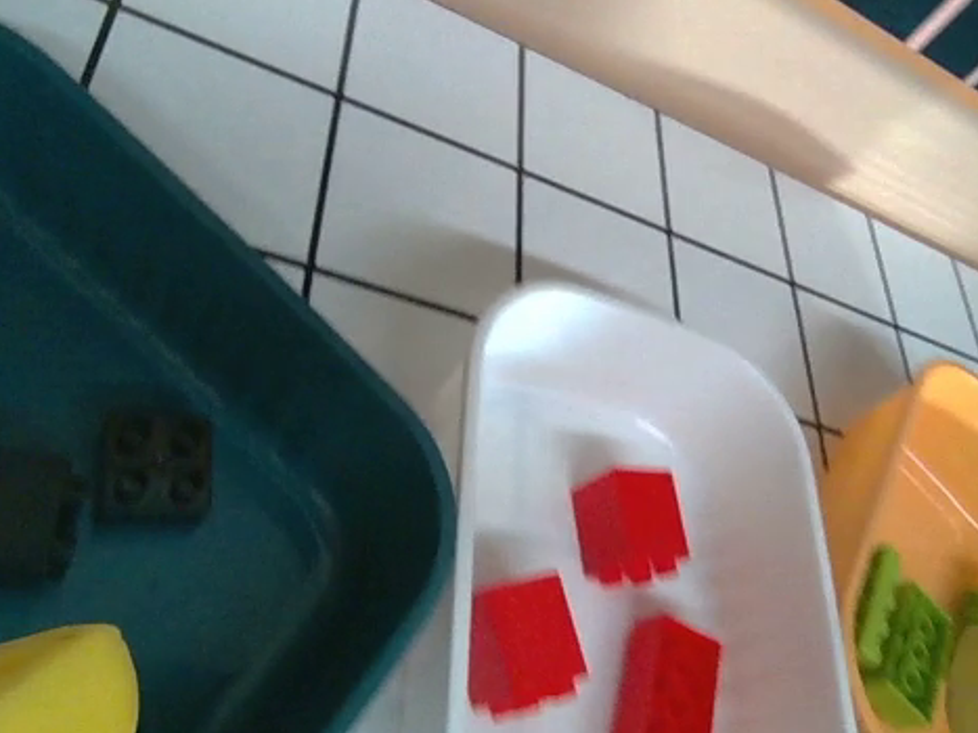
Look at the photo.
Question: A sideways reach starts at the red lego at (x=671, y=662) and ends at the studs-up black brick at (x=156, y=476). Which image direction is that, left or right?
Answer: Left.

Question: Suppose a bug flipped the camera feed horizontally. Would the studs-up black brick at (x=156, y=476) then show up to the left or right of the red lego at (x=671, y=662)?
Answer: Right.

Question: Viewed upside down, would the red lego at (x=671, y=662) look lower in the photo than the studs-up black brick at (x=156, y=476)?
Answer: No.

